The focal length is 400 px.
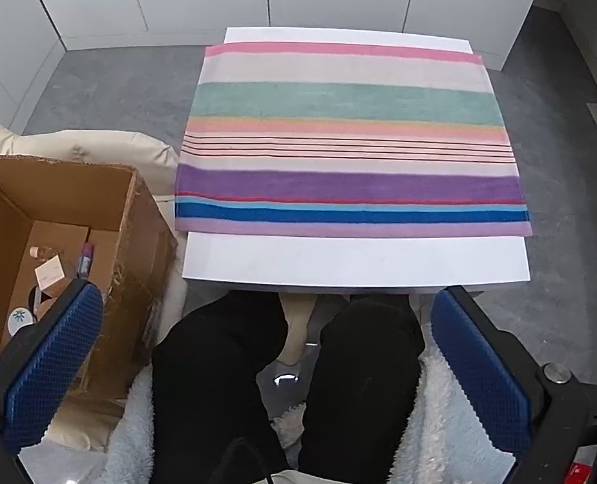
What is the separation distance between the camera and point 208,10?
1.168 meters

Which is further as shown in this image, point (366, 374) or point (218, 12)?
point (218, 12)

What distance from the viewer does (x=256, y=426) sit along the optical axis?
428mm

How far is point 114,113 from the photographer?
1214 mm

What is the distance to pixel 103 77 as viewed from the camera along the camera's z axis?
1275mm

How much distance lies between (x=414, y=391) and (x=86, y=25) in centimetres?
159.1

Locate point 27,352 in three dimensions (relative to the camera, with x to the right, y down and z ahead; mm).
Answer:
(-58, 27, 71)

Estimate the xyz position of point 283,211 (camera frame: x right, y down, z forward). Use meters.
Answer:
(-0.023, -0.047, 0.608)

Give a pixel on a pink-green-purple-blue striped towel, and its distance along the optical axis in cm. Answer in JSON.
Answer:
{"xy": [353, 139], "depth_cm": 65.4}

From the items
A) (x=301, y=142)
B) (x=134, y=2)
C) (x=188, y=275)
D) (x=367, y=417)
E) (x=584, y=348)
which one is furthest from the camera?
(x=134, y=2)

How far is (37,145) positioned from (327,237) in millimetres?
515

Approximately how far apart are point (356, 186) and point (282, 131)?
0.522 ft

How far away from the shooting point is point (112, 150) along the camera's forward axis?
0.569 metres

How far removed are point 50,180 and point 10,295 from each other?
10.16 inches

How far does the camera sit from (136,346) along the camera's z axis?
474 mm

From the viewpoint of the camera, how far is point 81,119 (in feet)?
3.964

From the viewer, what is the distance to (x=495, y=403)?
0.080m

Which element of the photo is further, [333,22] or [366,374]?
[333,22]
